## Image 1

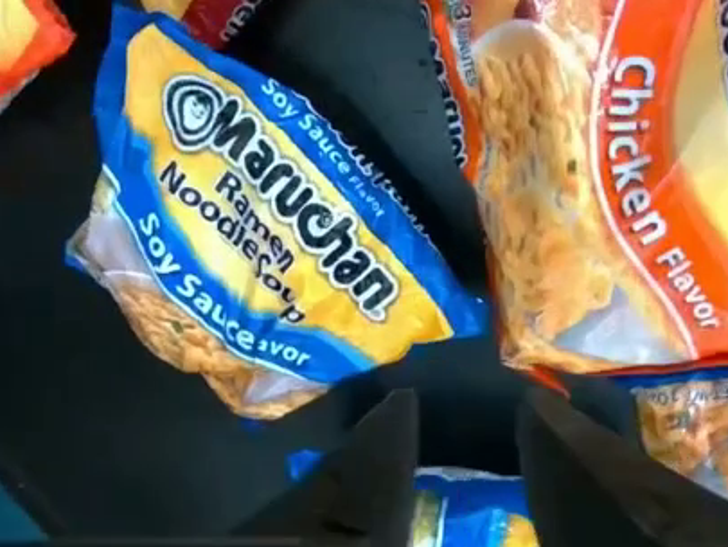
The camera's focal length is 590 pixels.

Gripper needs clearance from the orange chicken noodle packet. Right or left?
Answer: left
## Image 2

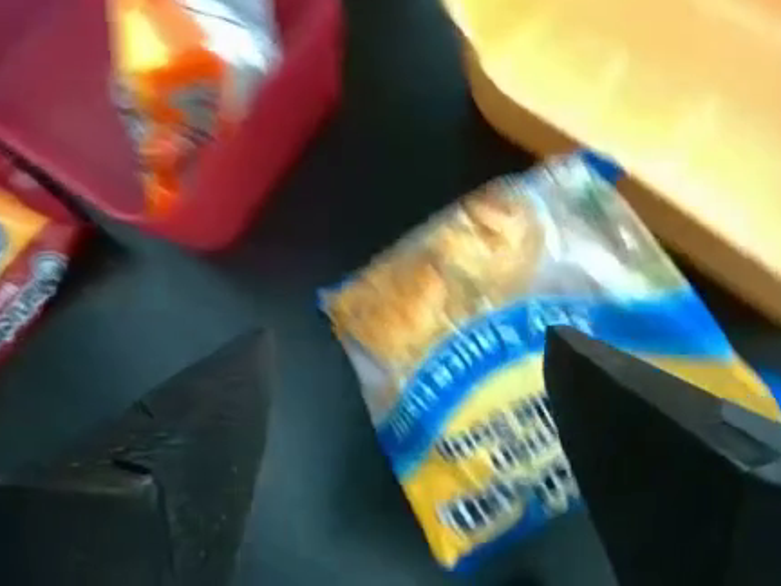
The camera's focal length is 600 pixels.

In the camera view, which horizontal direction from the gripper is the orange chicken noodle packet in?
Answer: left
